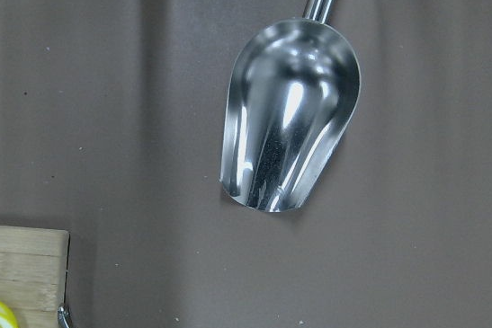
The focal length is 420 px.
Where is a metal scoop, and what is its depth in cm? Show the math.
Position in the image: (295, 78)
Edges: (230, 82), (353, 107)
Apparent span = √((353 - 230)² + (107 - 82)²) = 126 px
Physical span ≈ 10.0 cm
Distance from the camera = focal length · physical span / apparent span = 420 · 10.0 / 126 = 33.3 cm
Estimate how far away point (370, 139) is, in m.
0.354
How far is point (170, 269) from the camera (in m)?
0.355
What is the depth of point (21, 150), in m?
0.363
